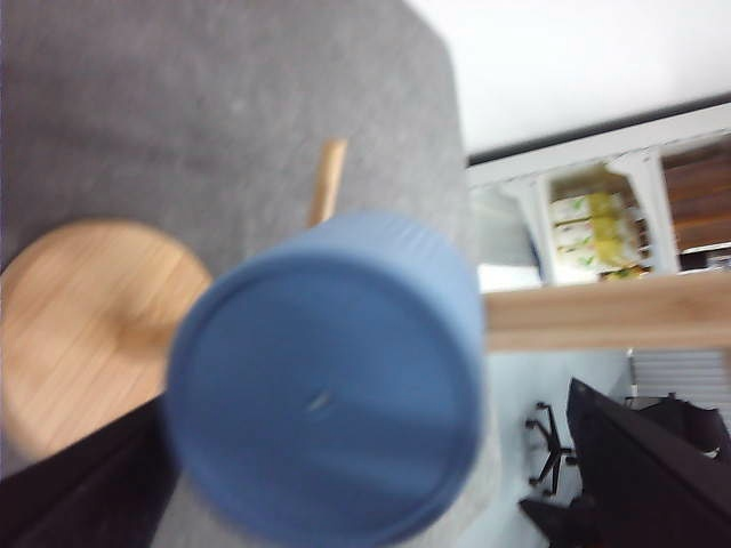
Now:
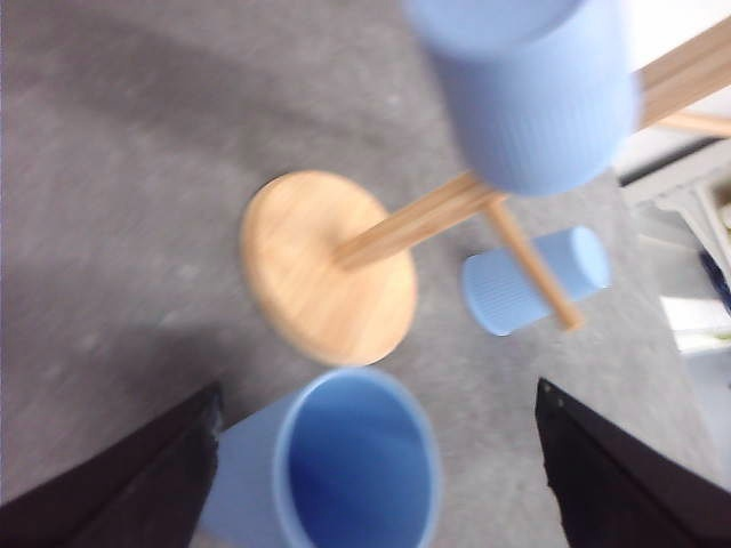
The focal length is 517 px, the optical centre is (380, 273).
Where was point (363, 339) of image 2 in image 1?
hidden
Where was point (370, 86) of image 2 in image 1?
[209, 88]
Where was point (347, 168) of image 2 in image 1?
[159, 207]
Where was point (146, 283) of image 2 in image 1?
out of view
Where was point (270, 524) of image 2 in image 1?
out of view
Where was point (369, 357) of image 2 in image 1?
hidden
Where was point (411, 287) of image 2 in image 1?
hidden
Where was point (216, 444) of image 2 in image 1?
on the gripper
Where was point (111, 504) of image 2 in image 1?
on the gripper
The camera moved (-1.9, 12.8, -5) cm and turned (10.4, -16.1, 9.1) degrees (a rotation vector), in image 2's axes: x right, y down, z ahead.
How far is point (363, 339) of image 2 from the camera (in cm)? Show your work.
Match in image 1: hidden, so can't triangulate
Depth by eye ~ 36.8 cm
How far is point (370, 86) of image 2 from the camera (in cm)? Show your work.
Match in image 1: (209, 88)
Lens distortion: small
Without the rotation = (209, 88) rotated by (-10.4, 16.1, -9.1) degrees = (347, 211)
Shift in y = 211 - 86 = 125 px
Pixels from centre = 211 - 273 = -62 px
Depth = (focal length * move down - pixels from centre * move ahead) / shift = (517 * 12.8 - (-62) * (-5)) / 125 = (6617.6 - 310) / 125 = 6307.6 / 125 = 50.5 cm
